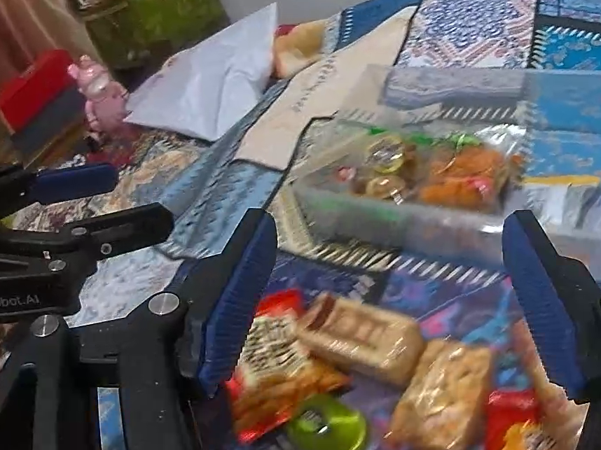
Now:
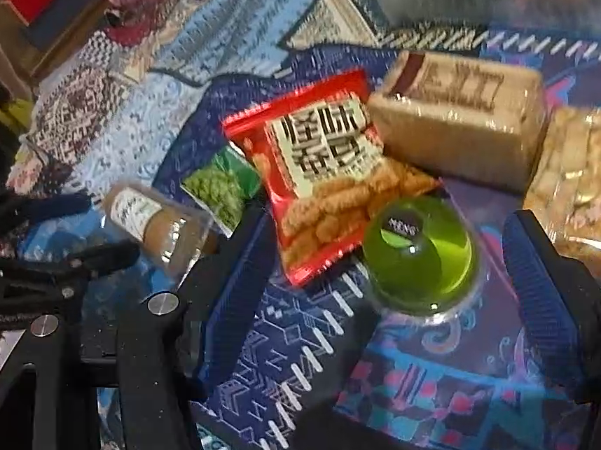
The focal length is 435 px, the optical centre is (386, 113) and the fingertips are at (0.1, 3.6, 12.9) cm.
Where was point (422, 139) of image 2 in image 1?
[333, 356]
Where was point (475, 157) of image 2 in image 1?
[369, 372]
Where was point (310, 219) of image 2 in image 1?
[255, 401]
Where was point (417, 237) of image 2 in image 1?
[322, 425]
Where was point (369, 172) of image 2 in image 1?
[296, 372]
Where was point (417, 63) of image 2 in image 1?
[330, 306]
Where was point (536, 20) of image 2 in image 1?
[441, 248]
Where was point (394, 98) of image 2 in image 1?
[312, 331]
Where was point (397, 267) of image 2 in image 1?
[309, 442]
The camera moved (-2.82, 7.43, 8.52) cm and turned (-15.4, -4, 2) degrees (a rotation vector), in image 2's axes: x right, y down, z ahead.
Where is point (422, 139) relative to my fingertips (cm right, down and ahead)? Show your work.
Same point in image 1: (333, 356)
Lens distortion: too large to triangulate
Estimated depth ≈ 19.6 cm
Right of the camera = (x − centre x) × depth / focal length = (422 − 386) × 19.6 / 435 = 1.6 cm
Down from the camera = (y − centre y) × depth / focal length = (139 − 113) × 19.6 / 435 = 1.2 cm
From the fingertips = (right, down, depth) − fingertips = (1.6, 1.2, 19.6) − (0.1, 3.6, 12.9) = (1.5, -2.4, 6.7) cm
Between the fingers? no
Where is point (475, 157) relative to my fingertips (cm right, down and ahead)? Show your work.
Same point in image 1: (369, 372)
Lens distortion: too large to triangulate
Estimated depth ≈ 18.7 cm
Right of the camera = (x − centre x) × depth / focal length = (475 − 386) × 18.7 / 435 = 3.8 cm
Down from the camera = (y − centre y) × depth / focal length = (157 − 113) × 18.7 / 435 = 1.9 cm
From the fingertips = (right, down, depth) − fingertips = (3.8, 1.9, 18.7) − (0.1, 3.6, 12.9) = (3.7, -1.7, 5.8) cm
Between the fingers? no
